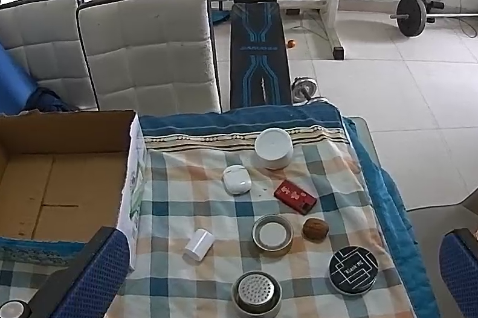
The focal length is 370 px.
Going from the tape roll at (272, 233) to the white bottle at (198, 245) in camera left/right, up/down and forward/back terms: 0.114 metres to the left, 0.016 metres down and 0.024 metres back.
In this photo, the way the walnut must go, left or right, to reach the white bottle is left.
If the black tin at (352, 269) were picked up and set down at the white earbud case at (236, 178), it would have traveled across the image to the left.
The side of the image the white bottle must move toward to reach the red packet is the right.
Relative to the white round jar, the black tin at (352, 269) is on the right in the image.
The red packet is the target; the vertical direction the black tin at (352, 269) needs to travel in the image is up.
